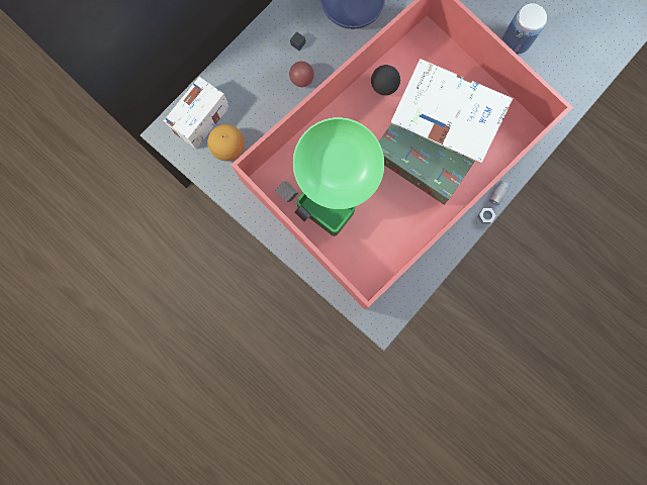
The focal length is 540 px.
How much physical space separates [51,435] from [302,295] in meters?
0.932

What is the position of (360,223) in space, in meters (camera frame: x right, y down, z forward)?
(0.083, -0.042, 1.200)

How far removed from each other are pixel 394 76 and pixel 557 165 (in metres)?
0.984

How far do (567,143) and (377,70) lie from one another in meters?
1.039

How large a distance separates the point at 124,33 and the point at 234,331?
3.385 feet

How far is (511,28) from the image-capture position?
3.943 ft

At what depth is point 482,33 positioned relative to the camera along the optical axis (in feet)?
3.801

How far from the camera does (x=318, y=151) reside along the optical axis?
3.739 ft

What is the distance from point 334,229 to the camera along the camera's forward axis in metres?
1.142

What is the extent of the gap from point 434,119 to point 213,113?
1.575ft

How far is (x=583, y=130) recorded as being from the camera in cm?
191.5

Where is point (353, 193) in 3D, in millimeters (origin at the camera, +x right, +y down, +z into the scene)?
(64, -104, 1143)

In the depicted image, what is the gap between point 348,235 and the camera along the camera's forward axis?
1196 millimetres

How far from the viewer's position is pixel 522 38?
3.914 feet

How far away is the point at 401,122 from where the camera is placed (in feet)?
3.776

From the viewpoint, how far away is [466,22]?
3.854 ft

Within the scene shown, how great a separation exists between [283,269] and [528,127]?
0.936m

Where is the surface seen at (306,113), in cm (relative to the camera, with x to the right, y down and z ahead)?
(-3.6, -28.1, 117.7)
